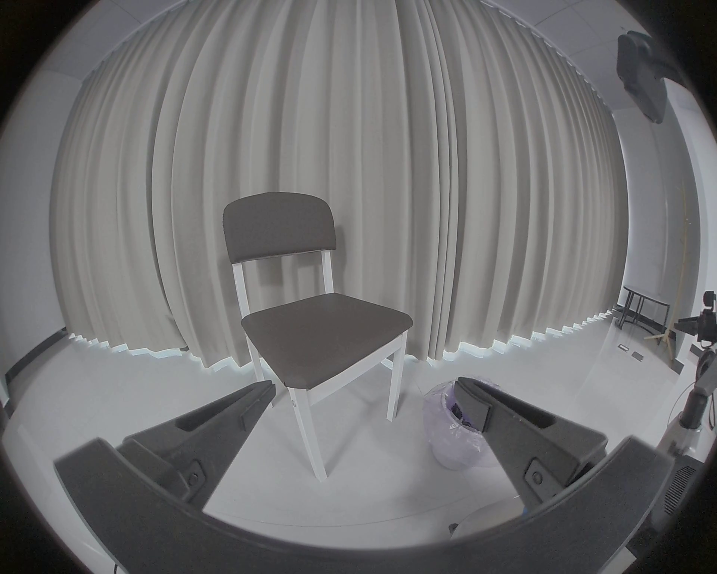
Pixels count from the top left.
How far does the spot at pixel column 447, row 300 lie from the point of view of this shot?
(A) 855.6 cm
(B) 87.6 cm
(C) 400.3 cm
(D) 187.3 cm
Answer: (B) 87.6 cm
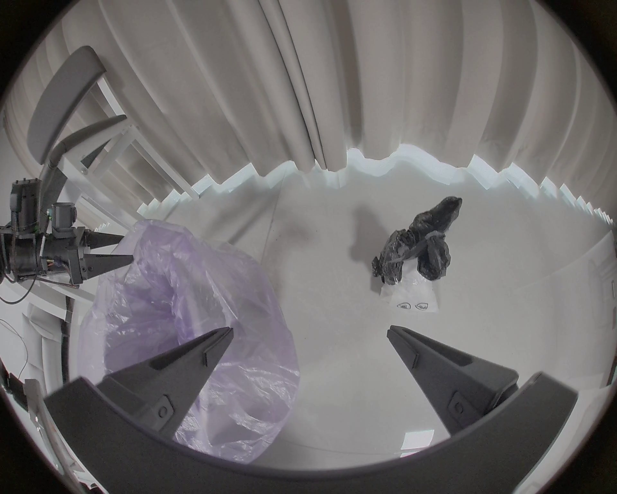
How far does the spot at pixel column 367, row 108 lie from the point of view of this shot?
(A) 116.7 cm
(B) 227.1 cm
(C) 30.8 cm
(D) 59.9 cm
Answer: (C) 30.8 cm
